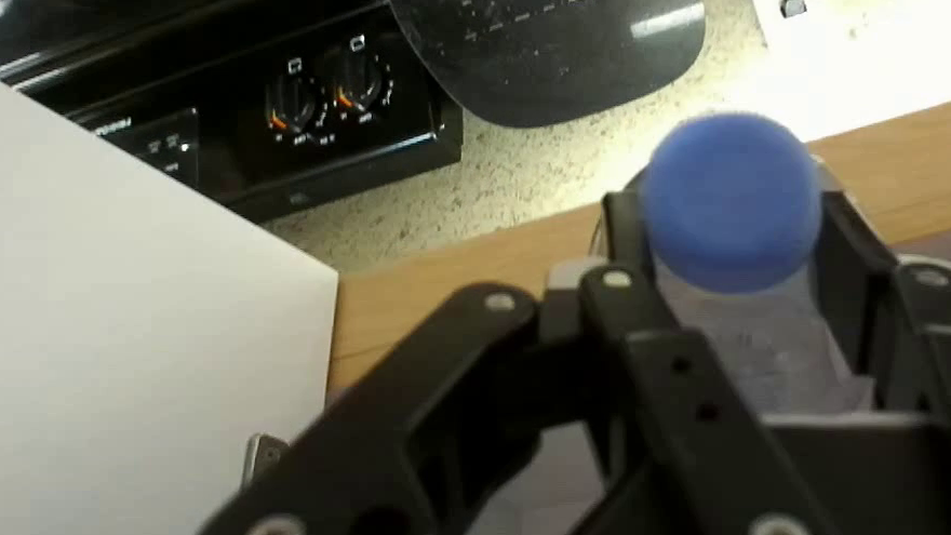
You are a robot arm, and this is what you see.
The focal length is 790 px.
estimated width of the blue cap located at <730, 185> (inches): 1.3
